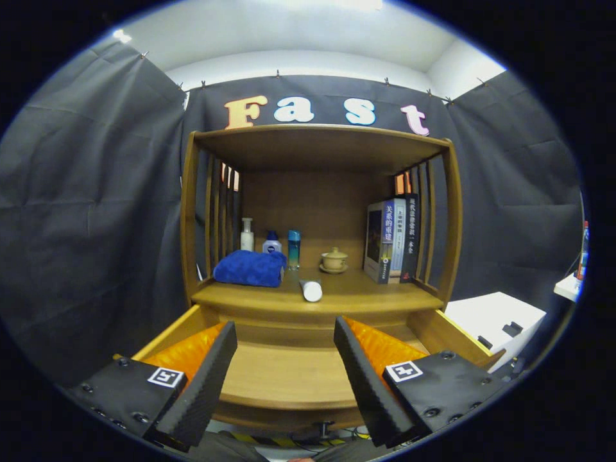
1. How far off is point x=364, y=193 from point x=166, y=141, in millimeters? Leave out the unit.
1100
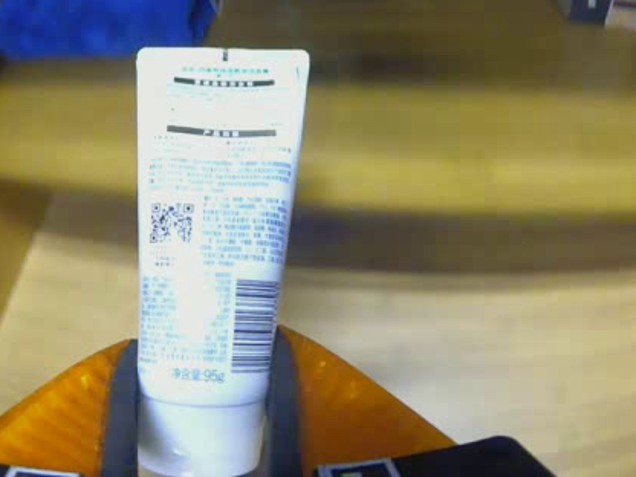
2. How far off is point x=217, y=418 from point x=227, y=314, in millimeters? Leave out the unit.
33
